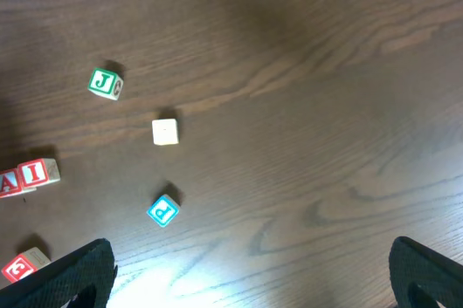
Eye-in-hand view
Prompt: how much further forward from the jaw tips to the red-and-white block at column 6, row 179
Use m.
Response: About 0.225 meters

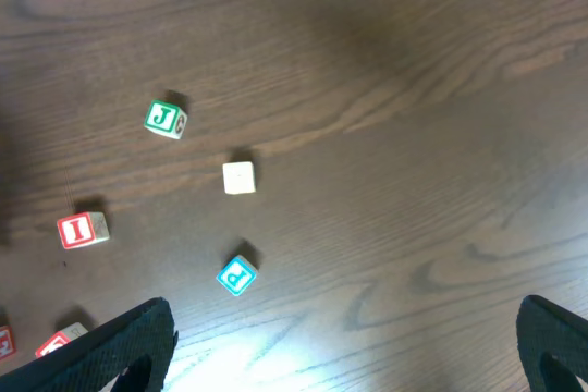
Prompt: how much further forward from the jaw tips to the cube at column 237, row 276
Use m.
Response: About 0.227 meters

